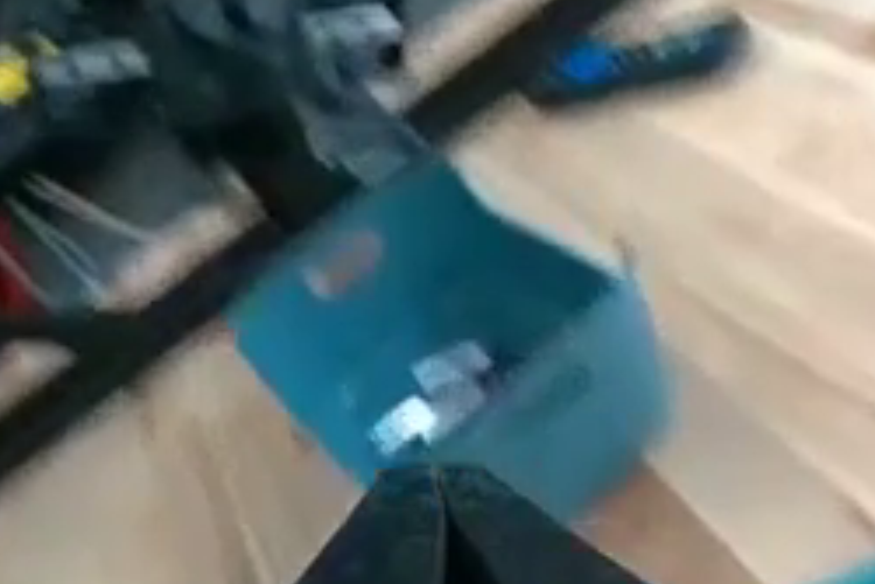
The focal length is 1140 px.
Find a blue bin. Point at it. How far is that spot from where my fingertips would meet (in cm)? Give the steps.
Where the fingertips would meet: pixel (449, 513), depth ≈ 10.9 cm
Blue bin: pixel (414, 278), depth ≈ 61.1 cm
Forward = object depth - fingertip depth = 61.1 - 10.9 = 50.2 cm
Right of the fingertips ≈ 3.0 cm
Down from the fingertips ≈ -4.1 cm
Total distance = sqrt(forward^2 + right^2 + down^2) = sqrt(50.2^2 + 3.0^2 + (-4.1)^2) = 50.5 cm
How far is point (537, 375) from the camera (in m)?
0.421
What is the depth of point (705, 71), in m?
0.646
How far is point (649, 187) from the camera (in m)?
0.606
